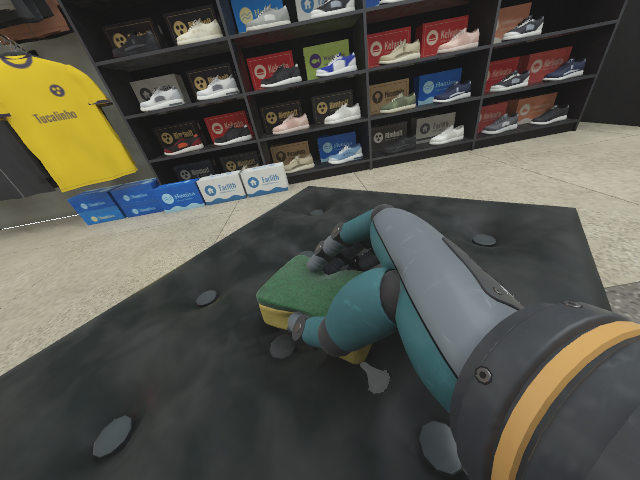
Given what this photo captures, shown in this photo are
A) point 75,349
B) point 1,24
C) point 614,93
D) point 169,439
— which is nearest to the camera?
point 169,439

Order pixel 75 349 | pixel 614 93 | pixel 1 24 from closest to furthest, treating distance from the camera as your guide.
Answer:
pixel 75 349 → pixel 1 24 → pixel 614 93

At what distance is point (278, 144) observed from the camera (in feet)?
6.62

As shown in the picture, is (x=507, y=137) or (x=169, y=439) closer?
(x=169, y=439)

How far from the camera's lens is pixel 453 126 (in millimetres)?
1859

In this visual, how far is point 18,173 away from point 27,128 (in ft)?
1.71

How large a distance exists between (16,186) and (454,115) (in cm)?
344.4

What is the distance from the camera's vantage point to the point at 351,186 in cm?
167.0

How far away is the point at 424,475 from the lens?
121 millimetres

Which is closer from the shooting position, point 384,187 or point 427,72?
point 384,187

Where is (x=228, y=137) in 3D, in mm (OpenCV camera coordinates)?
(-694, -778, 1734)

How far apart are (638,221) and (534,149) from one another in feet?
3.56

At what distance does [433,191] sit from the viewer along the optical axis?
4.513 ft

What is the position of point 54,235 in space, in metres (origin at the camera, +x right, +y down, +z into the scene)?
(-2.140, -0.036, 1.843)

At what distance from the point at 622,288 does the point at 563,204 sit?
0.55 meters

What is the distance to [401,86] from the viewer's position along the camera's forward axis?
1785mm

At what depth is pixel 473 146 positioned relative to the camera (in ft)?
6.20

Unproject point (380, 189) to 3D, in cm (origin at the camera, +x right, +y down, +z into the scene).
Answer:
(40.6, -33.9, 153.5)

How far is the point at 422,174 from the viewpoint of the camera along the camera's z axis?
5.374ft

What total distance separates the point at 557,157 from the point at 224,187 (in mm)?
2315

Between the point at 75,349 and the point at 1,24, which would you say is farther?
the point at 1,24

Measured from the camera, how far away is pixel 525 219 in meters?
0.27

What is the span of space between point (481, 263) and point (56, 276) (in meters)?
1.92
